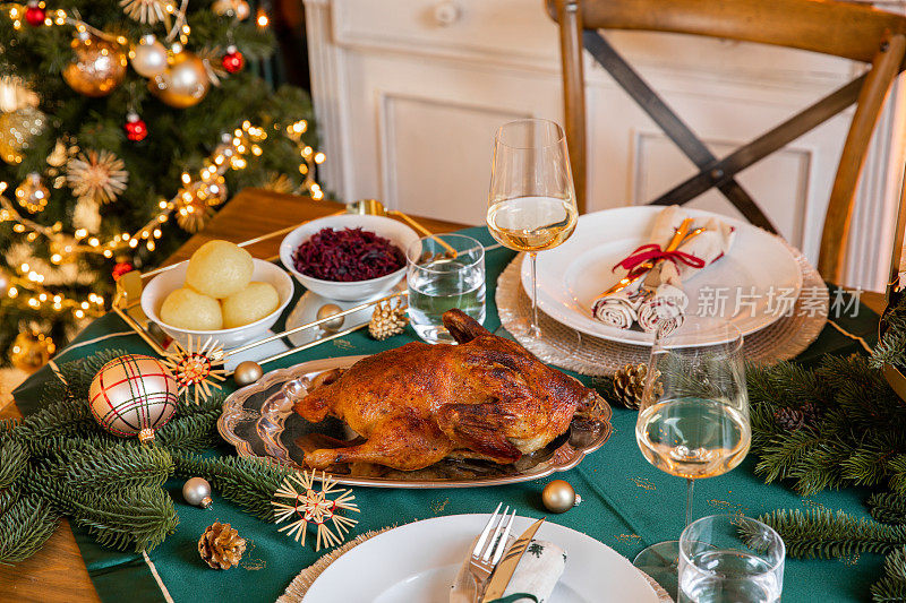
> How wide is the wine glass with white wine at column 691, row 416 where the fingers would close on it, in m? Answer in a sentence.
The breadth of the wine glass with white wine at column 691, row 416 is about 0.09m.
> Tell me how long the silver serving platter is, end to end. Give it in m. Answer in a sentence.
In the real world, the longest dimension of the silver serving platter is about 0.35m.
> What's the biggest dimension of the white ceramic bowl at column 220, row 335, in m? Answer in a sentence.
The span of the white ceramic bowl at column 220, row 335 along its longest direction is 0.16m.
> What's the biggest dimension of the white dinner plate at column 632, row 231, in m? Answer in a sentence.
From one end to the other, the white dinner plate at column 632, row 231 is roughly 0.30m.
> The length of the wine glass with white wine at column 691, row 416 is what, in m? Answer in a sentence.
From one end to the other, the wine glass with white wine at column 691, row 416 is roughly 0.22m.
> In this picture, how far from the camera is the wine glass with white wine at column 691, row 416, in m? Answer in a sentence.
The range from the camera to the wine glass with white wine at column 691, row 416 is 1.10m.
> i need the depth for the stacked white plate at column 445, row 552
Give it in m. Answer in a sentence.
The stacked white plate at column 445, row 552 is at a depth of 1.12m.
